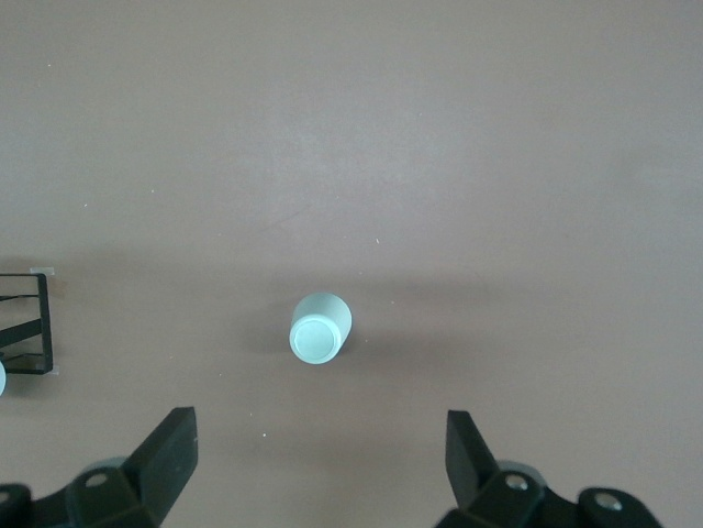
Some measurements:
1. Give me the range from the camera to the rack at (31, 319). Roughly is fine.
approx. 22 in
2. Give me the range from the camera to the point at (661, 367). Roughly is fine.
approx. 22 in
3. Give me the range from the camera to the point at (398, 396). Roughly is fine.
approx. 22 in
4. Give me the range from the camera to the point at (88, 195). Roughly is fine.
approx. 21 in
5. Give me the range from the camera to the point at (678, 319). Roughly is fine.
approx. 21 in
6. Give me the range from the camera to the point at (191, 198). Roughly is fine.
approx. 21 in
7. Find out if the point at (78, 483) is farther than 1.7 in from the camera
yes
